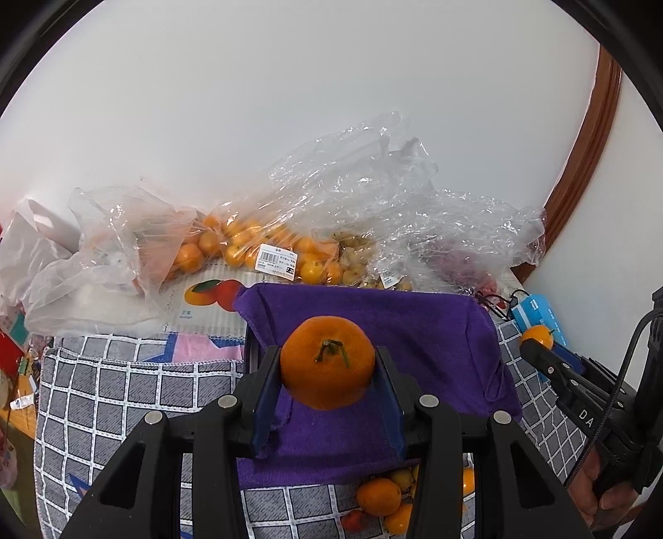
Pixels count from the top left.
### What's the large orange at (327, 356)'s width? [centimeters] Return JSON.
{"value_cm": 3.9}

### Estimate depth: the large orange at (327, 356). [centimeters] Return JSON.
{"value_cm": 9.6}

